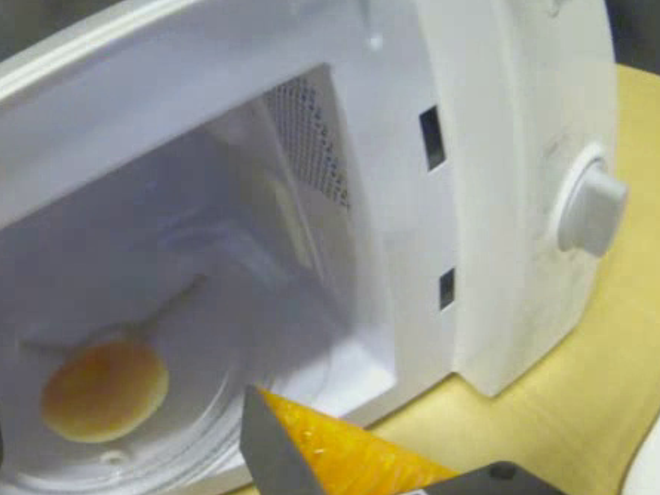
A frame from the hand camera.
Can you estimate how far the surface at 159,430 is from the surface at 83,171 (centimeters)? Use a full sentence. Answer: Taking depth into account, the surface at 83,171 and the surface at 159,430 are 18.6 centimeters apart.
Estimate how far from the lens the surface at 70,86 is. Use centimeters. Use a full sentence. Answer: Looking through the camera, the surface at 70,86 is about 9.1 centimeters away.
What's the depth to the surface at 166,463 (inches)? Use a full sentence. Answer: From the viewpoint of this photo, the surface at 166,463 is 8.4 inches away.
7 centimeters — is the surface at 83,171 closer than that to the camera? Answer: No
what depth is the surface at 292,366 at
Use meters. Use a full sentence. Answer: From where the picture was taken, the surface at 292,366 is about 0.258 meters away.
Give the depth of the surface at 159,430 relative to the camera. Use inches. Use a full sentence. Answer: Along the camera's viewing axis, the surface at 159,430 is 9.0 inches out.
